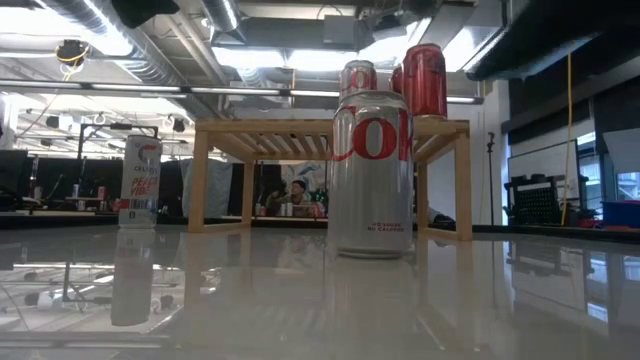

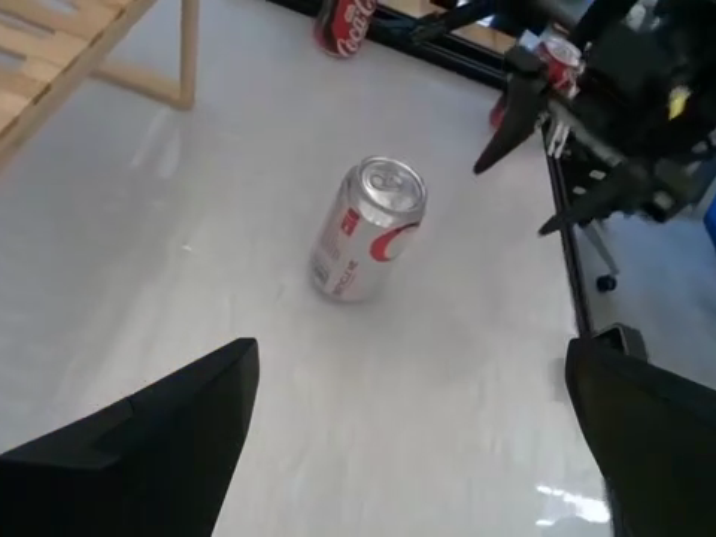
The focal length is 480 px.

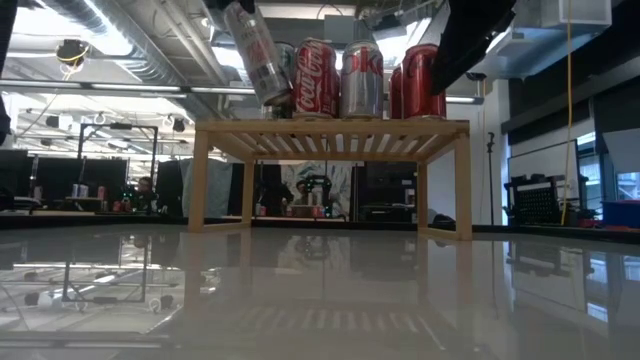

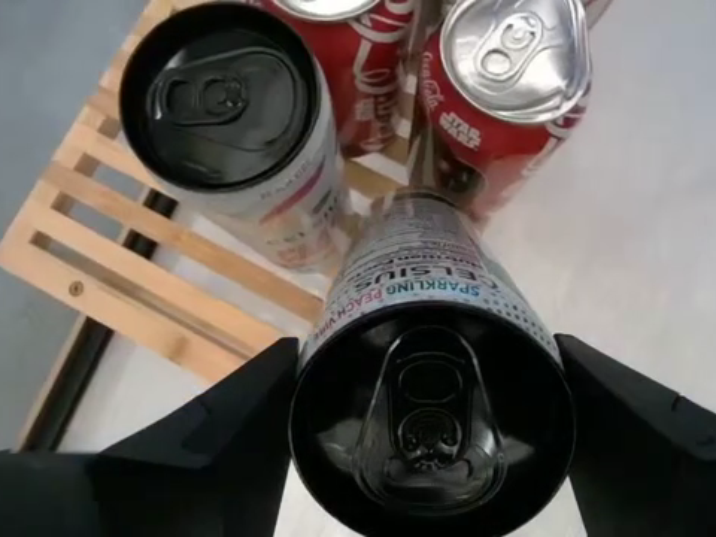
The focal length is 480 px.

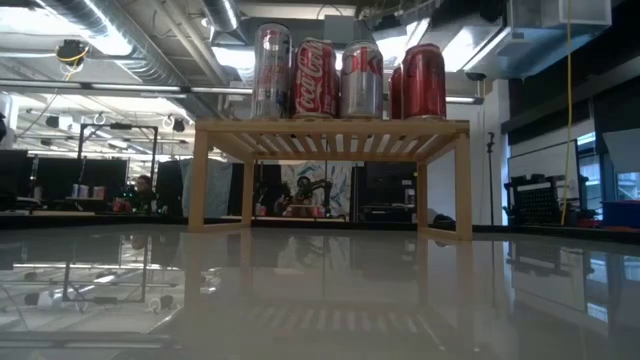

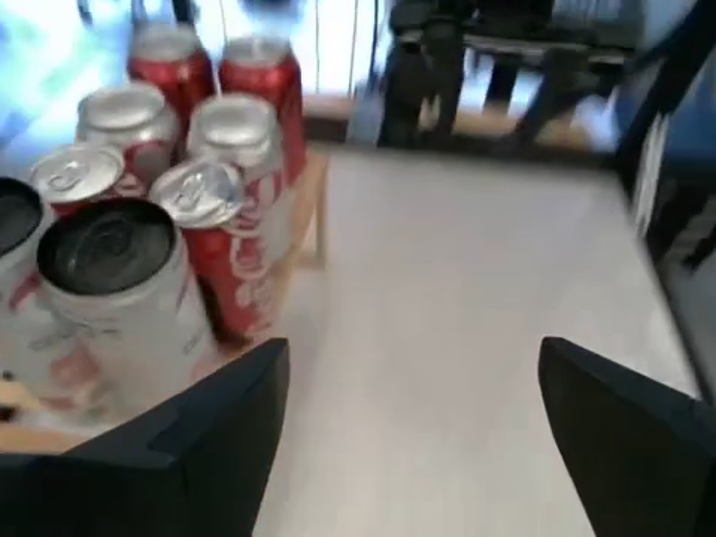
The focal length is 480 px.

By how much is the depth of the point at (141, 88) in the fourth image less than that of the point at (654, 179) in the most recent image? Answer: 22.2 inches.
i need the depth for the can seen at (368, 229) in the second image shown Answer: 13.5 inches.
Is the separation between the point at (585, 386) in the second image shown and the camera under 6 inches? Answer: Yes.
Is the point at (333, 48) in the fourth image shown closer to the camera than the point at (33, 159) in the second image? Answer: Yes.
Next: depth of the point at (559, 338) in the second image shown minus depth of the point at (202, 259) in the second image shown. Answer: 3.1 inches.
